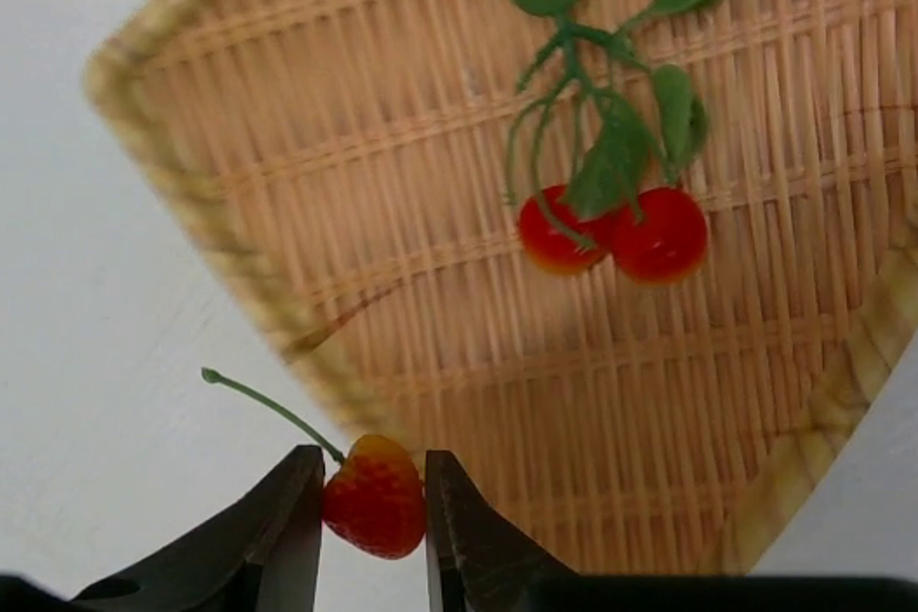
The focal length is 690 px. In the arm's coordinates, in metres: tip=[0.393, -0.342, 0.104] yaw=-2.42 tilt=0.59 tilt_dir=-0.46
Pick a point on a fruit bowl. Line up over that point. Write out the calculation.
Fruit bowl: pixel (317, 110)
Going straight down, the gripper lands at: (374, 462)
Offset right in the image ≈ -0.038 m
Offset up in the image ≈ 0.075 m
Image right, in the arm's axes = (cos(yaw), sin(yaw)) = (cos(-2.42), sin(-2.42)) = (-0.751, -0.661)
Image up, in the arm's axes = (-sin(yaw), cos(yaw)) = (0.661, -0.751)
Move = offset right · image right + offset up · image up = -0.038 · (-0.751, -0.661) + 0.075 · (0.661, -0.751) = (0.078, -0.031) m
Goal = tip + move = (0.393, -0.342) + (0.078, -0.031) = (0.471, -0.373) m
Distance to move = √(0.078² + (-0.031)²) = 0.084 m
Lined up before moving (within 0.02 m)? 0.084 ≥ 0.02, so no
